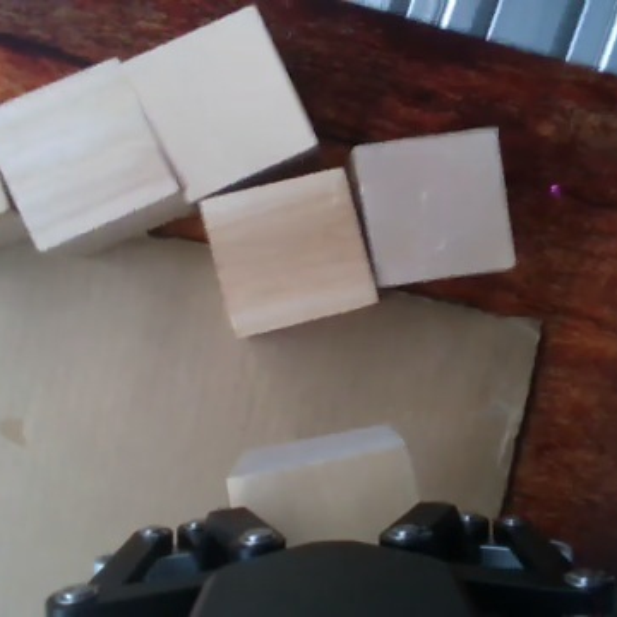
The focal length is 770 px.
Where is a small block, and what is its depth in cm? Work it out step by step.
Position in the image: (431, 179)
Opposite edges: (363, 218), (506, 197)
Size in pixels = sqrt((506 - 363)^2 + (218 - 197)^2) = 145 px
Actual size: about 6.0 cm
Depth = focal length * actual size / size in pixels = 770 * 6.0 / 145 = 31.9 cm
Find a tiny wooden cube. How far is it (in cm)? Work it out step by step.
Position in the image: (281, 225)
Opposite edges: (218, 270), (361, 233)
Size in pixels = sqrt((361 - 218)^2 + (270 - 233)^2) = 148 px
Actual size: about 6.0 cm
Depth = focal length * actual size / size in pixels = 770 * 6.0 / 148 = 31.2 cm
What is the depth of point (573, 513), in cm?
39.8
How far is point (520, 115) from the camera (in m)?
0.38
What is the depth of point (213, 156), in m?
0.31
